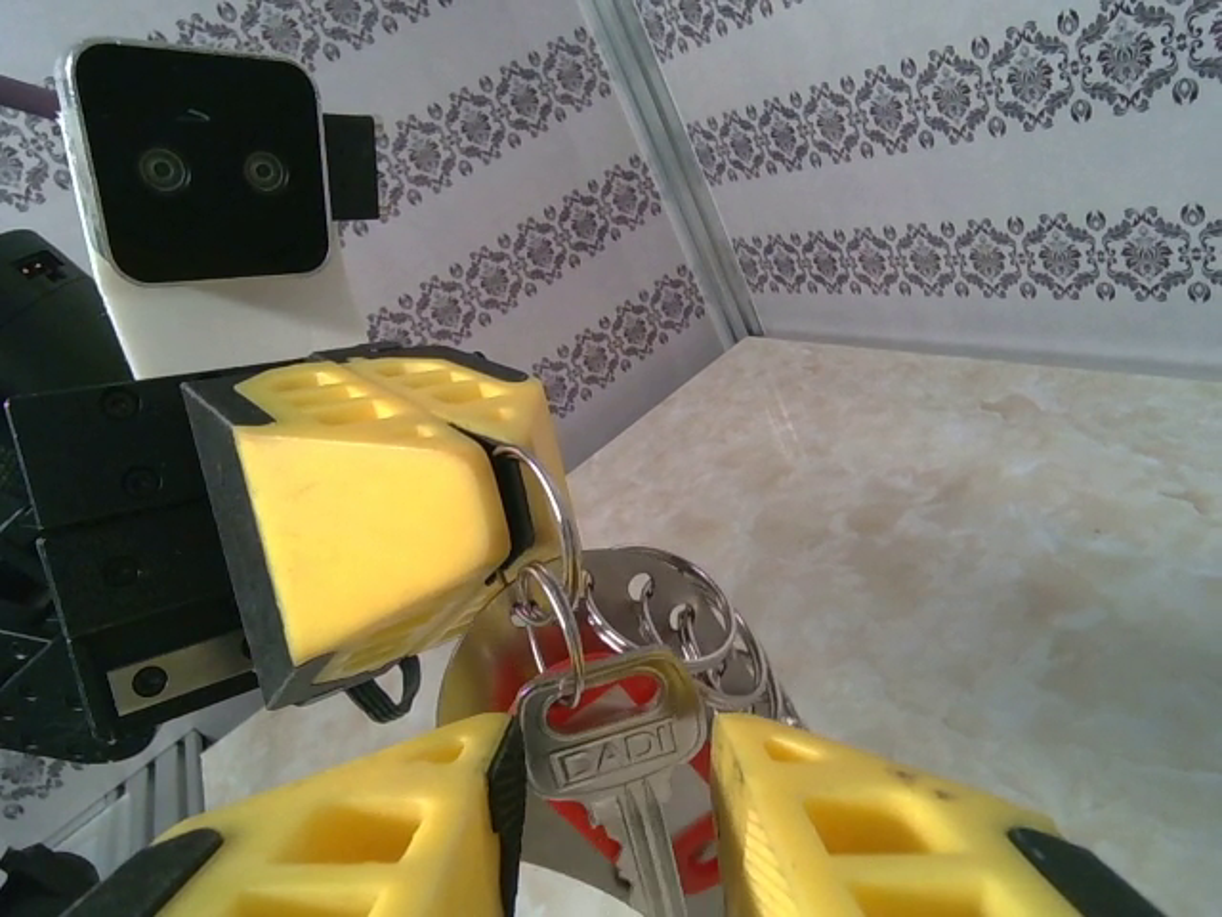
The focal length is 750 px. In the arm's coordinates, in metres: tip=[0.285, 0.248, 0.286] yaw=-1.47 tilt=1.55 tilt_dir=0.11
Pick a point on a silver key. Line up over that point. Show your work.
Silver key: at (606, 730)
Spot straight below the gripper: below the image
Offset right in the image ≈ -0.007 m
Offset up in the image ≈ 0.016 m
Image right, in the arm's axes = (cos(yaw), sin(yaw)) = (cos(-1.47), sin(-1.47)) = (0.101, -0.995)
Image up, in the arm's axes = (-sin(yaw), cos(yaw)) = (0.995, 0.101)
Move = offset right * image right + offset up * image up = -0.007 * (0.101, -0.995) + 0.016 * (0.995, 0.101) = (0.015, 0.009) m
Target = tip + move = (0.285, 0.248) + (0.015, 0.009) = (0.300, 0.257) m
Distance to move = sqrt(0.015^2 + 0.009^2) = 0.017 m
Already lined up (within 0.02 m)? 0.017 < 0.02, so yes
